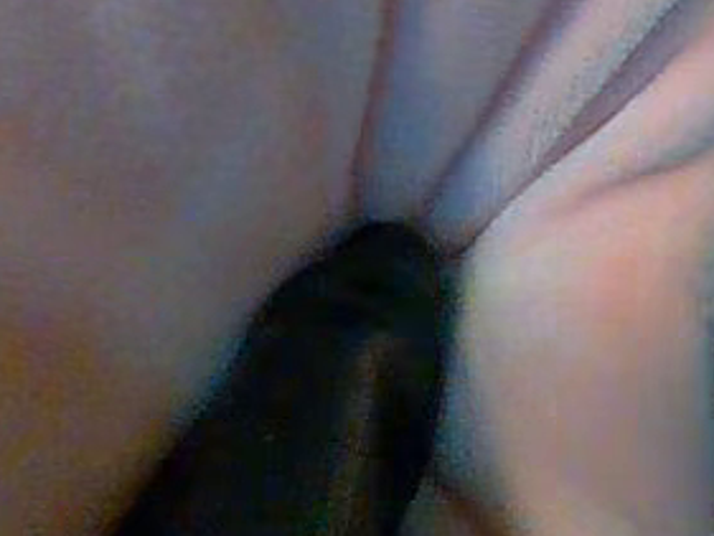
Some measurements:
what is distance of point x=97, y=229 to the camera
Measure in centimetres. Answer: 6.7 centimetres
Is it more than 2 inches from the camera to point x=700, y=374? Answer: yep
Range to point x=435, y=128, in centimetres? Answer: 8.7 centimetres
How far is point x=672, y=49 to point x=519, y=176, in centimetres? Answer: 1.8 centimetres
